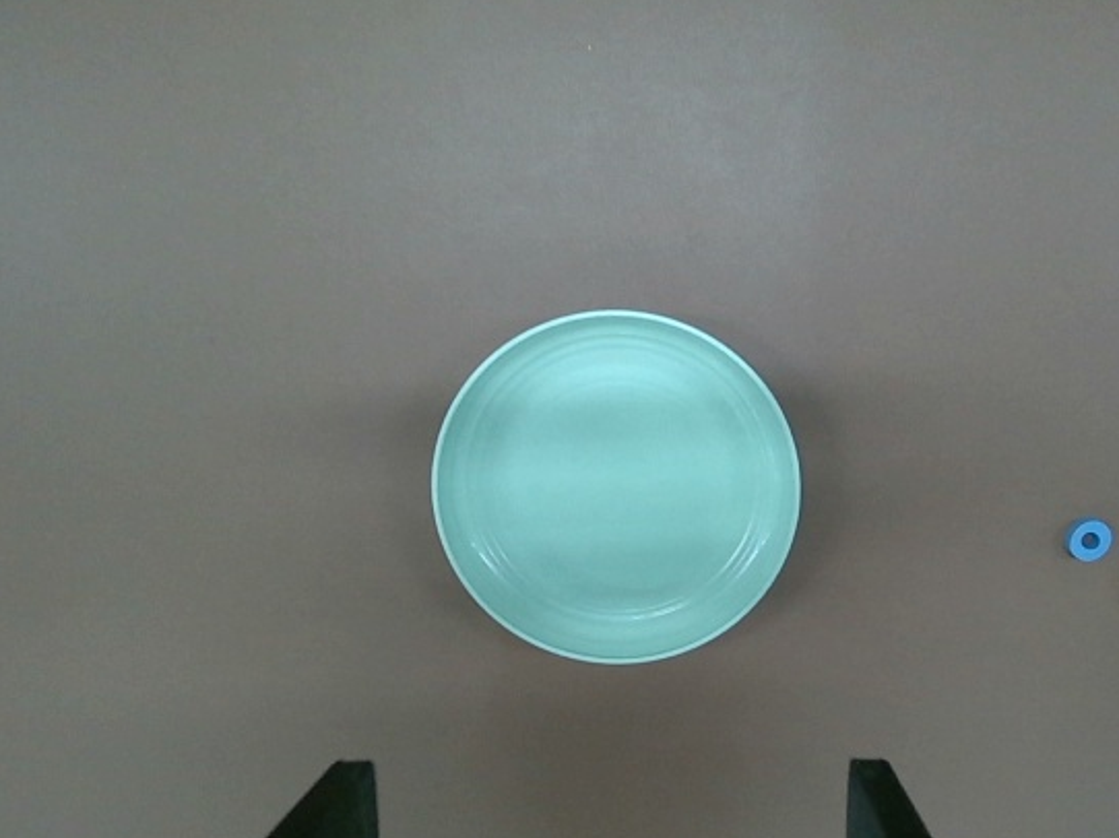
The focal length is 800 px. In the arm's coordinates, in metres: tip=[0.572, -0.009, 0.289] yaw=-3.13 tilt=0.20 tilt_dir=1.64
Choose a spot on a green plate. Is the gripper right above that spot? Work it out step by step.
Green plate: at (620, 475)
Spot straight below the gripper: (639, 439)
Error right in the picture ~ -0.011 m
Error up in the picture ~ -0.021 m
Picture right, in the arm's axes = (cos(yaw), sin(yaw)) = (cos(-3.13), sin(-3.13)) = (-1.000, -0.012)
Picture up, in the arm's axes = (-sin(yaw), cos(yaw)) = (0.012, -1.000)
Move = error right * picture right + error up * picture up = -0.011 * (-1.000, -0.012) + (-0.021) * (0.012, -1.000) = (0.011, 0.021) m
Target = tip + move = (0.572, -0.009) + (0.011, 0.021) = (0.583, 0.012) m
Distance to move = sqrt(0.011**2 + 0.021**2) = 0.024 m
Lined up (within 0.02 m)? 0.024 >= 0.02, so no
